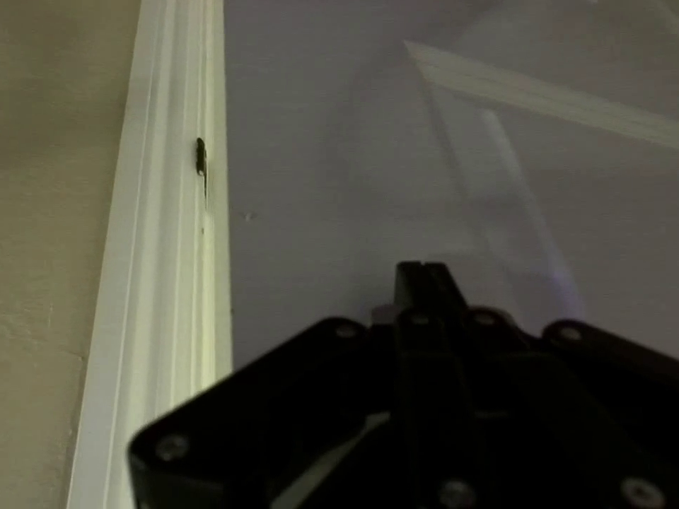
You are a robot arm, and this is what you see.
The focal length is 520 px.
How far does the surface at (76, 213) sit from the surface at (44, 468) (cm)? Leave out the unit. 19.7
So how far away from us is the surface at (114, 336) in this picture (cm)? Leave out the unit. 35.2
How far away from the viewer does the surface at (83, 194) sit (cm)? Leave out the unit. 42.5
At what distance from the camera does the surface at (16, 437) appear (cm)? Leave out the unit. 31.5
Which one is more distant from the lens: the surface at (26, 294) or the surface at (114, 445)? surface at (26, 294)
how far away is the surface at (44, 468) from the camera in this shot
Report lengths in cm. Leave out the unit. 30.8
What's the camera's distance to the surface at (76, 213) (cm)? Leave out the unit. 41.4
Now find how far the surface at (83, 194) is from the surface at (16, 437). Report lengths in cm. Leave out the unit. 19.6
